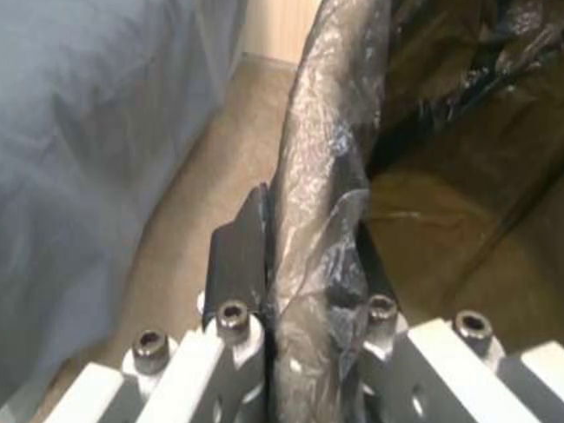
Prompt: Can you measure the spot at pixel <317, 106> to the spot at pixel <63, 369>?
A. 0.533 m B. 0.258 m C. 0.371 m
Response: A

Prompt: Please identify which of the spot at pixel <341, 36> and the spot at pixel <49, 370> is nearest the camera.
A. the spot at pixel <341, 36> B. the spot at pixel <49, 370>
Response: A

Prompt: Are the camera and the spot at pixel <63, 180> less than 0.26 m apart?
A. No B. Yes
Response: A

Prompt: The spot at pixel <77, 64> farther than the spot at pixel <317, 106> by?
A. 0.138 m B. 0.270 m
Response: B

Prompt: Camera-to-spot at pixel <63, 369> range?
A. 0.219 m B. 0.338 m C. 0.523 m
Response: C

